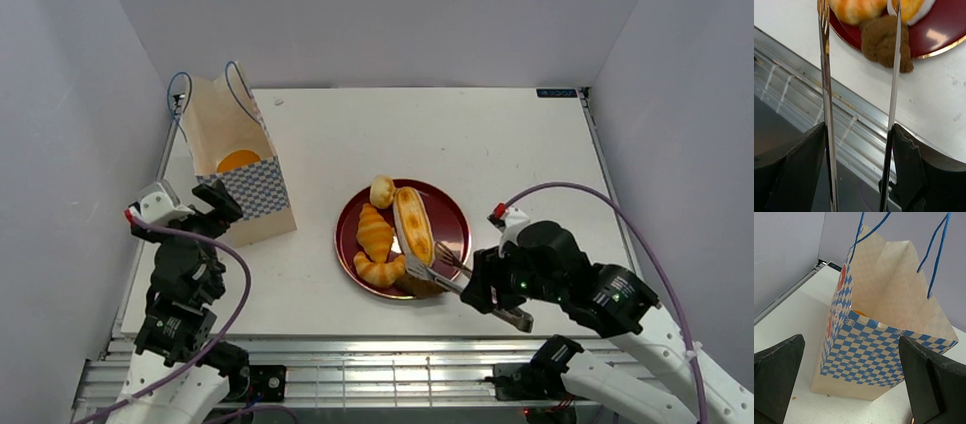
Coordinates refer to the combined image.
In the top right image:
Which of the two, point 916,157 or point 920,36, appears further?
point 920,36

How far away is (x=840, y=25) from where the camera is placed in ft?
1.07

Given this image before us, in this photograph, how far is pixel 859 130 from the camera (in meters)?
0.36

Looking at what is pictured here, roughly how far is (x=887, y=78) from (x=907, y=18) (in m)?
0.10

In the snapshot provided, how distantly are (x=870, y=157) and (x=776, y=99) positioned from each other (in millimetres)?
248

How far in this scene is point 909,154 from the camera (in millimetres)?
90

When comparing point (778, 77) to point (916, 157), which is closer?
point (916, 157)

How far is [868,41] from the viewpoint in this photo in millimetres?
256

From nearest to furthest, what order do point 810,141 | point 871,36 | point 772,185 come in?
point 772,185 → point 810,141 → point 871,36

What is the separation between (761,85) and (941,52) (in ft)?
1.27

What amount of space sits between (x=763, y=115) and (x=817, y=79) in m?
0.17

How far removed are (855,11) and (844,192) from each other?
339 millimetres

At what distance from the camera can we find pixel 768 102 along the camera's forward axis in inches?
17.09

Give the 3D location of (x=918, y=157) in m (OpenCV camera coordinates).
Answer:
(0.025, 0.022, 0.080)

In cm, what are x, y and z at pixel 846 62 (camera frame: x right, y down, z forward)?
(-2.5, -8.0, 34.6)

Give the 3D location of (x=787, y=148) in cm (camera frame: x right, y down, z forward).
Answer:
(-3.6, 2.1, 9.3)

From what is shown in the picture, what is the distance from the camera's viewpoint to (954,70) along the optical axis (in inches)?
10.84

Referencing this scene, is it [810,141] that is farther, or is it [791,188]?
[810,141]

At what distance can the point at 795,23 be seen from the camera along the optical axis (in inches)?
14.96

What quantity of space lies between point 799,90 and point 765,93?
0.314ft

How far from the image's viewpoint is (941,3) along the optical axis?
27.0 centimetres

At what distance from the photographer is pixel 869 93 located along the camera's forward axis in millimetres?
335

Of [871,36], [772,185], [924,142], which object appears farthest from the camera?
[924,142]
